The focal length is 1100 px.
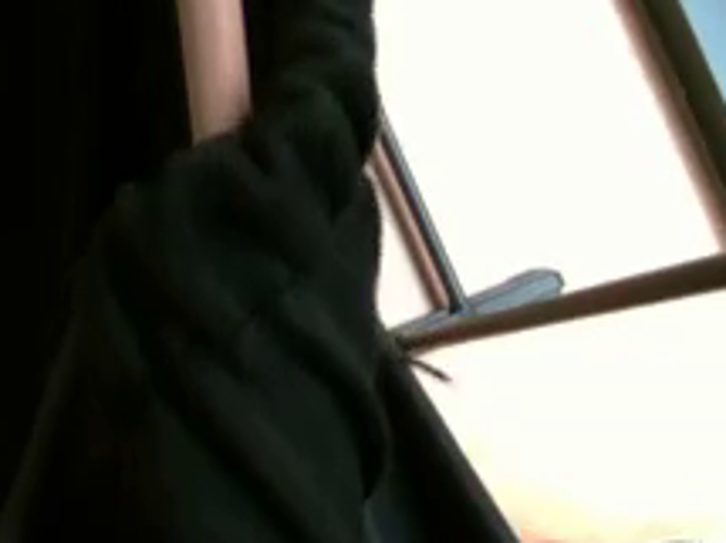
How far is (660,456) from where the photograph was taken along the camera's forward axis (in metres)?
1.23

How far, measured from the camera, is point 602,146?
125.9 centimetres

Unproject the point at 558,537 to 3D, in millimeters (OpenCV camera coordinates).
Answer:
(198, 282, 1197)

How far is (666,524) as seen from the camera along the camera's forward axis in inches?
48.38

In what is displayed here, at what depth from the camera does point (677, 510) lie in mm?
1228

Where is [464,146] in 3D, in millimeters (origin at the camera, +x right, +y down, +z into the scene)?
(100, -132, 1225)

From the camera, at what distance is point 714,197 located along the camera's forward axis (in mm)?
1282

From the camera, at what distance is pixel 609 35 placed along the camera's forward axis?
50.33 inches

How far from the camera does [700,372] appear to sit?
4.108 ft

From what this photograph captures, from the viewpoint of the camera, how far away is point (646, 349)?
1.24 m

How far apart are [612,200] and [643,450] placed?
269mm

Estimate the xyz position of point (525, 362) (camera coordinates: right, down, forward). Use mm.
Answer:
(163, 99, 1213)

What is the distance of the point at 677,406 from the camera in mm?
1241
